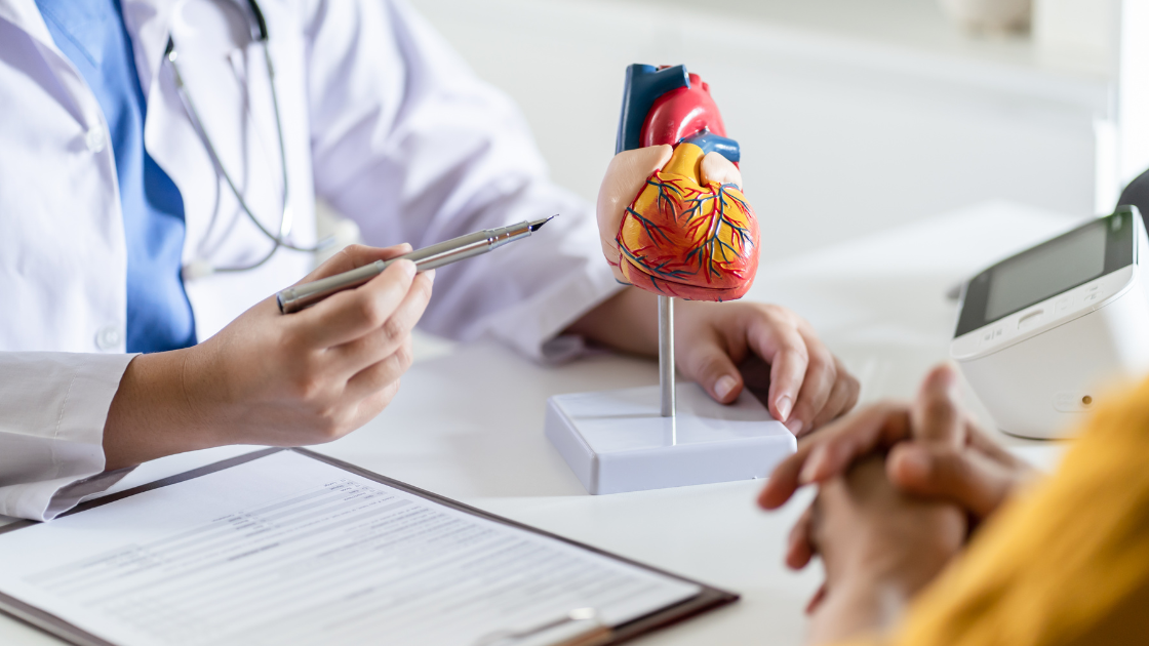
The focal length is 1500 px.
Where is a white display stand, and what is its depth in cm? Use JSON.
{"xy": [663, 443], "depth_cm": 69.7}
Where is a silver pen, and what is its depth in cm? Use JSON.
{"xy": [417, 256], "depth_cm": 66.0}
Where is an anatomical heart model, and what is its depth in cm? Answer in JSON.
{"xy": [672, 258], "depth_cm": 66.6}
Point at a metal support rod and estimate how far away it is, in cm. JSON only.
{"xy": [667, 354], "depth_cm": 73.0}
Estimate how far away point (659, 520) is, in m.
0.660
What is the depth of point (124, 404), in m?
0.688
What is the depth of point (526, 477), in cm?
71.5
